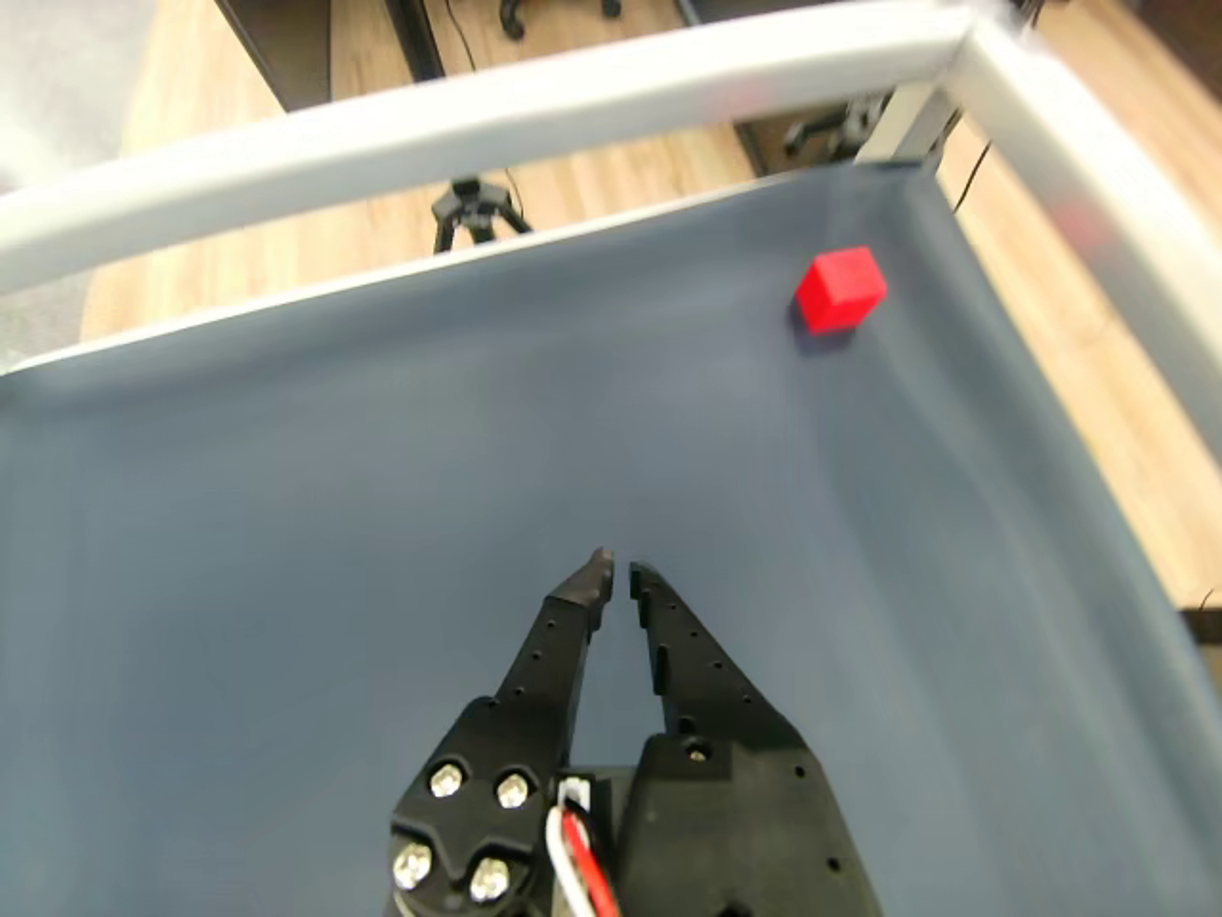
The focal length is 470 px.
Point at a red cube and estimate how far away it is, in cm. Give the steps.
Position in the image: (841, 289)
Endpoints: (827, 253), (852, 328)
Apparent span = sqrt((852 - 827)**2 + (328 - 253)**2) = 79 px
Real span ~ 4.4 cm
Depth = focal length * real span / apparent span = 470 * 4.4 / 79 = 26.2 cm
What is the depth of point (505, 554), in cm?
24.4
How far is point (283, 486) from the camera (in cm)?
25.6
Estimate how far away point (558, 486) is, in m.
0.253
